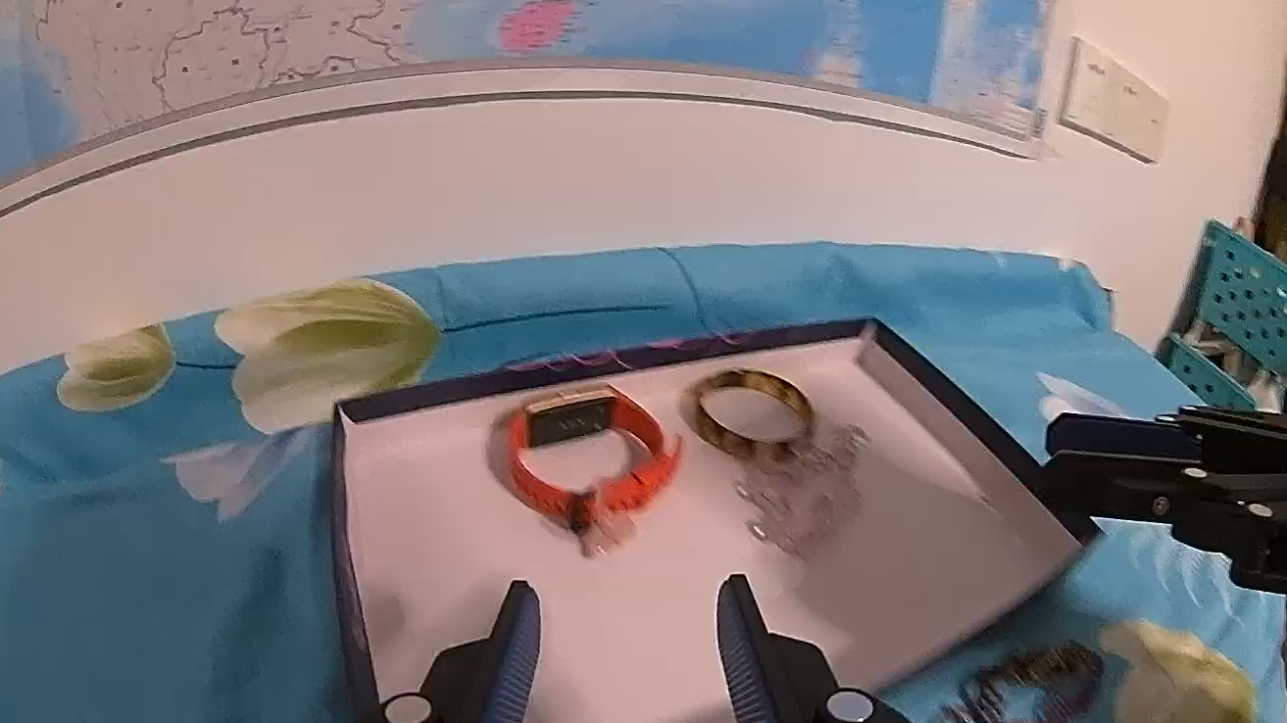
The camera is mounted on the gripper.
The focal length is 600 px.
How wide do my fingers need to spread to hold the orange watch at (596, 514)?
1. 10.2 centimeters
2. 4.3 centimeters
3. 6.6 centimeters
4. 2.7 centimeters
3
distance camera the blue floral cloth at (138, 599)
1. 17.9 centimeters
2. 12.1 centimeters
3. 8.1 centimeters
1
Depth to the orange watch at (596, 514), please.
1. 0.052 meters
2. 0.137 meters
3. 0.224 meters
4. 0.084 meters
3
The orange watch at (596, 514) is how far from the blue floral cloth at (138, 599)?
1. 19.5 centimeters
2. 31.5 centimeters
1
